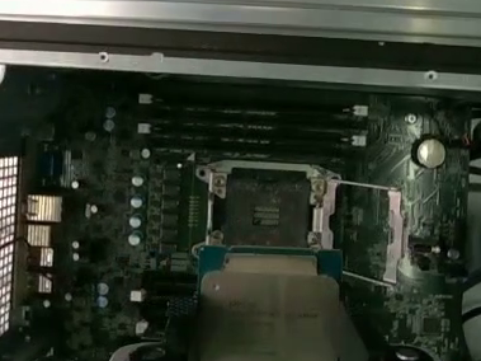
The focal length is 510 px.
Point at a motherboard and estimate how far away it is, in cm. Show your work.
Pixel: (158, 169)
Opposite edges: (28, 218), (463, 227)
Size in the image = √((463 − 28)² + (227 − 218)²) = 435 px
True size ≈ 30.0 cm
Distance from the camera = focal length × true size ÷ size in the image = 510 × 30.0 ÷ 435 = 35.2 cm
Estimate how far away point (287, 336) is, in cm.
15.1
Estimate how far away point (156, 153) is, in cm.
35.7
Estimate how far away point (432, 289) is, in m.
0.355
